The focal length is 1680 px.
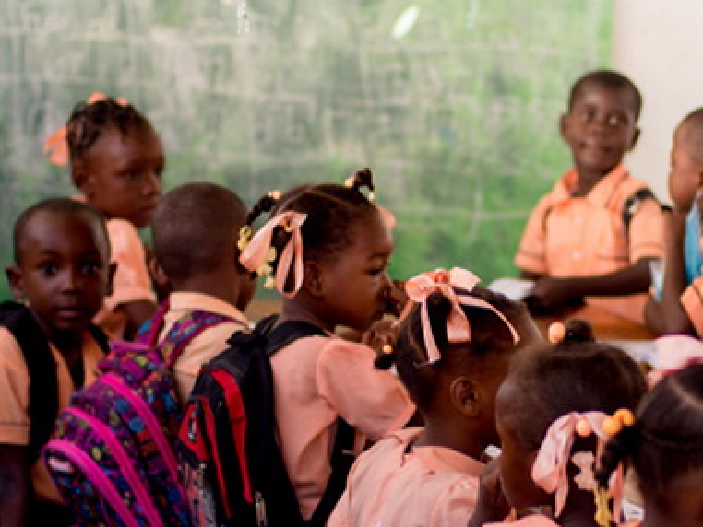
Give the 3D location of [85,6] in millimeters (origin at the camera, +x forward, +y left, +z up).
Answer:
(5469, 852, 825)

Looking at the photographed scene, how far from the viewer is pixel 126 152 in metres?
4.67

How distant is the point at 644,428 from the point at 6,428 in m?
1.85

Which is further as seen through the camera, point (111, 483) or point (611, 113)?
point (611, 113)

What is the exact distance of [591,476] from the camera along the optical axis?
2097 millimetres

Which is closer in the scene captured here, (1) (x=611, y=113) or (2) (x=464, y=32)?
(1) (x=611, y=113)

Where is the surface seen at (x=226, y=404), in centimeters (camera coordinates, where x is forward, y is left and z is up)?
(293, 22, -25)

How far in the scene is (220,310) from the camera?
342cm

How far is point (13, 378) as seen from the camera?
11.6 ft

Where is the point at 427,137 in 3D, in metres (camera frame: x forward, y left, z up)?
(5.88, -0.26, 0.44)

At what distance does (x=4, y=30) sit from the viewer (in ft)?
17.7

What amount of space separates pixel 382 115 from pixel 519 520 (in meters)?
3.74

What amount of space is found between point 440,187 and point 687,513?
4.00 metres

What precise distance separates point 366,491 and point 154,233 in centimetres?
112

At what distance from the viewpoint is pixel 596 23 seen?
5975 millimetres

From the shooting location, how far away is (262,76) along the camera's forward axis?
18.6 feet

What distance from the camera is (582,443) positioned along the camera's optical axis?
83.1 inches

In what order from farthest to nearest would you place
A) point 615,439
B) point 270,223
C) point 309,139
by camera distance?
point 309,139
point 270,223
point 615,439

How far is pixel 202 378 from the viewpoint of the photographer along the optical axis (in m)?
3.03

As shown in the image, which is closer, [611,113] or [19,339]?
[19,339]

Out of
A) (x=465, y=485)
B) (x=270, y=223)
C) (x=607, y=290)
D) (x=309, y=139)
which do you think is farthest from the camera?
(x=309, y=139)

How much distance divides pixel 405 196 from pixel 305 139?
419 millimetres

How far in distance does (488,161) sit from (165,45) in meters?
1.21
